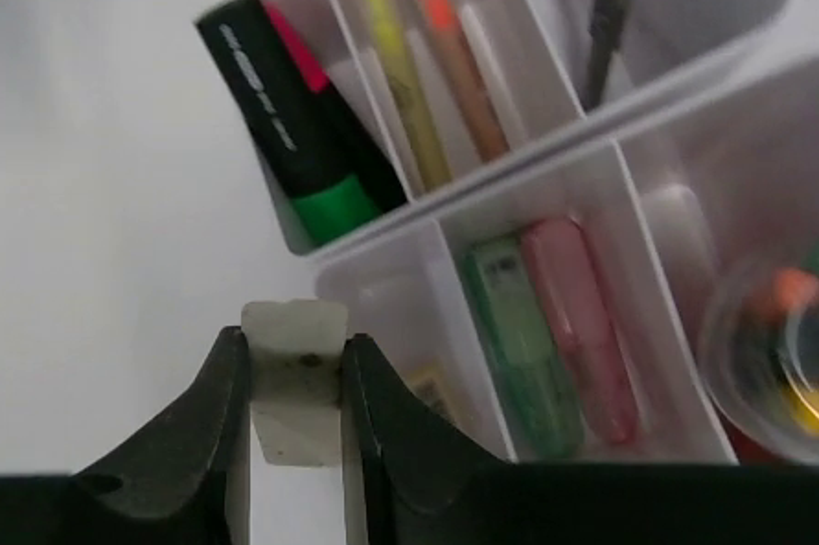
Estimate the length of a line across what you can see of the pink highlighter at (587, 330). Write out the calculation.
True size ≈ 2.1 cm
Edge pixels: (557, 341), (612, 322)
Size in the image = √((612 − 557)² + (341 − 322)²) = 58 px
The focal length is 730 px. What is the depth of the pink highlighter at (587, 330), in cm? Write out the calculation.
Distance = focal length × true size ÷ size in the image = 730 × 2.1 ÷ 58 = 26.4 cm
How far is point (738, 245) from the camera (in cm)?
25.7
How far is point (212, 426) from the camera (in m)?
0.096
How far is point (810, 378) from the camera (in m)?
0.130
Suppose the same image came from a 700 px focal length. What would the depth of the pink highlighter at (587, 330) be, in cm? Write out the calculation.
Distance = focal length × true size ÷ size in the image = 700 × 2.1 ÷ 58 = 25.3 cm
